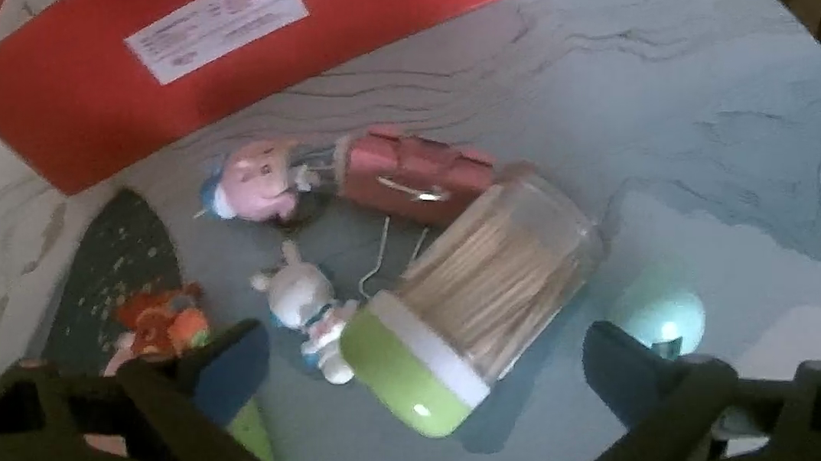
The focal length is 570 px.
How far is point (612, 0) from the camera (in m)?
0.265
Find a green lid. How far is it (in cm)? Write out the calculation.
Location: (384, 365)
Edges: (345, 326), (454, 430)
Apparent span = sqrt((454 - 345)**2 + (430 - 326)**2) = 151 px
True span ~ 4.4 cm
Depth = focal length * true span / apparent span = 570 * 4.4 / 151 = 16.6 cm
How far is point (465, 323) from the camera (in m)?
0.154
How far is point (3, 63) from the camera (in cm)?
20.8
